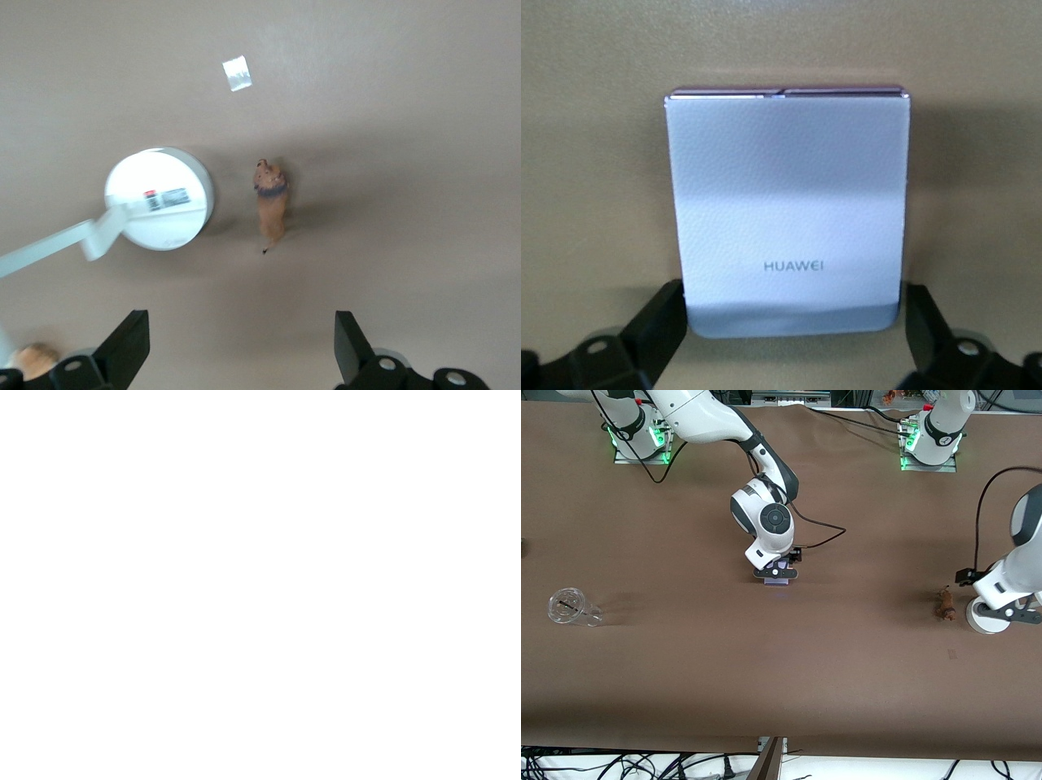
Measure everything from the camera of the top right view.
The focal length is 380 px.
How far should the jaws open to grab the phone @ (789, 205)?
7.6 centimetres

I want to know how far the phone @ (789, 205) is from the camera.
12.6 centimetres

